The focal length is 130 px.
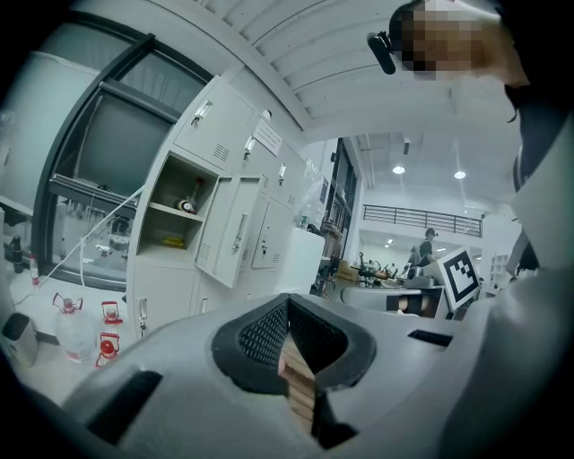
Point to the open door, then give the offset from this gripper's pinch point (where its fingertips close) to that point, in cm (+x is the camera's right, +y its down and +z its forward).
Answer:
(232,232), offset (-21.4, -3.3, 37.8)

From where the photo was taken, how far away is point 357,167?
16.203 ft

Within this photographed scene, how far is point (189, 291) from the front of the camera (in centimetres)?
51.2

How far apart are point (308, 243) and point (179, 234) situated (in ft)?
3.26

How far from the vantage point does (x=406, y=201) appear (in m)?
5.13

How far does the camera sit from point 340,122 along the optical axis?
1.39m

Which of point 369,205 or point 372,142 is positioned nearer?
point 372,142

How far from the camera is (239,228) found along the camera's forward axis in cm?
47.7

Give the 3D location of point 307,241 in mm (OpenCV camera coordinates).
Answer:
(171, 127, 1167)

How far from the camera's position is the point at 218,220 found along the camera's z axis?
1.737ft

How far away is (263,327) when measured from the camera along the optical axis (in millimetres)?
65

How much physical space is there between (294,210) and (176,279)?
879 mm

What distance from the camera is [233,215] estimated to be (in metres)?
0.50

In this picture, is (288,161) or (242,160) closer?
(242,160)

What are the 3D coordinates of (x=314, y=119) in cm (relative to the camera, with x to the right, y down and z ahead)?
(38.1, -153.5, 161.4)

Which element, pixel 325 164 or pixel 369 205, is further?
pixel 369 205

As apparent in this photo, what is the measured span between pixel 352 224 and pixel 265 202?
5.32 meters

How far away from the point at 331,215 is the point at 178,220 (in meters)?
3.51
